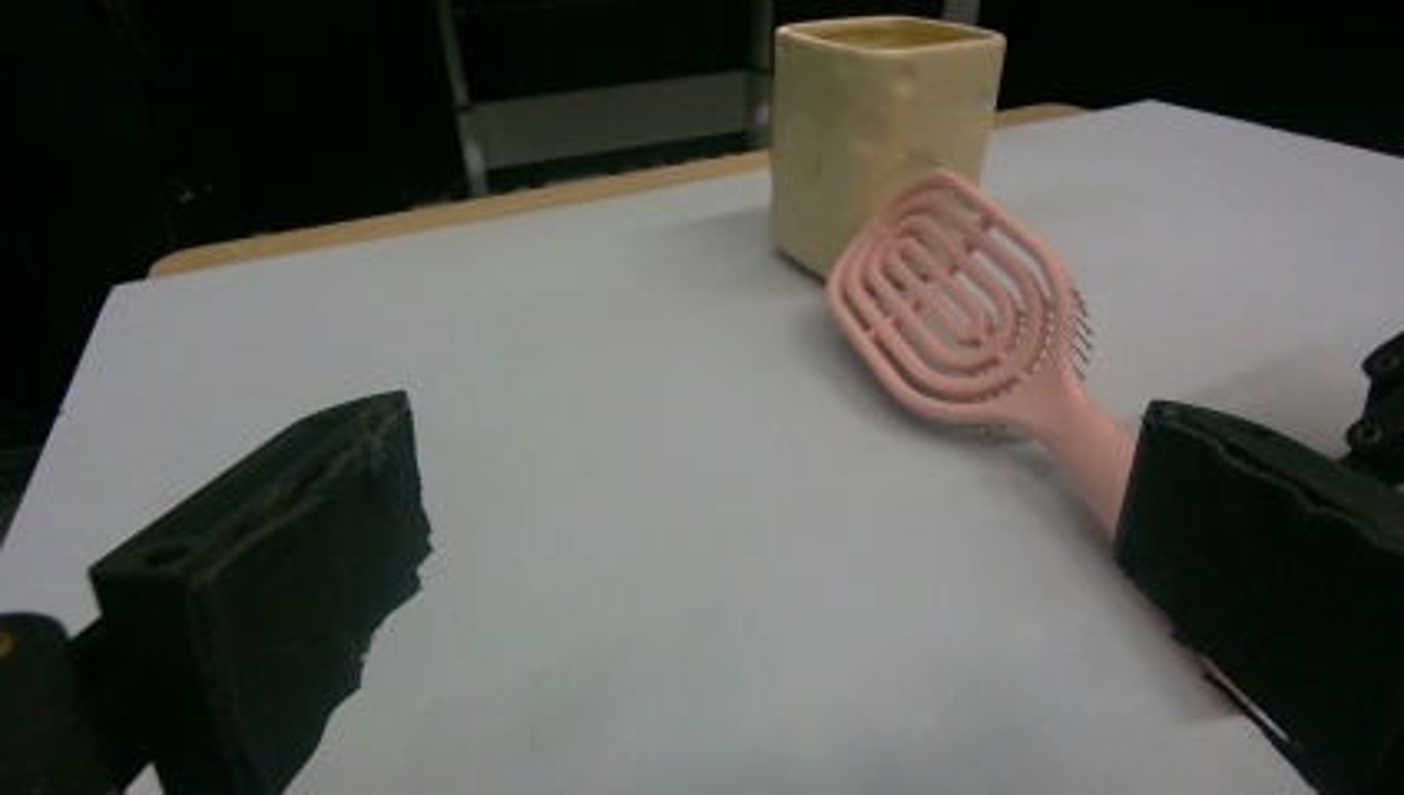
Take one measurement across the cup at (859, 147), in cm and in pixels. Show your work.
Real size ≈ 9.8 cm
Edges: (773, 147), (985, 147)
Size in the image = 985 - 773 = 212 px
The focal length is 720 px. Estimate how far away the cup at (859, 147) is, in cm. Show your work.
Distance from the camera = focal length × real size / size in the image = 720 × 9.8 / 212 = 33.3 cm
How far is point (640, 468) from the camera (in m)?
0.252
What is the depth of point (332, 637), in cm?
7.3
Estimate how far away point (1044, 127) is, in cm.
58.5
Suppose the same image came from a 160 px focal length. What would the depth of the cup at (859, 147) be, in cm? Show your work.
Distance from the camera = focal length × real size / size in the image = 160 × 9.8 / 212 = 7.4 cm
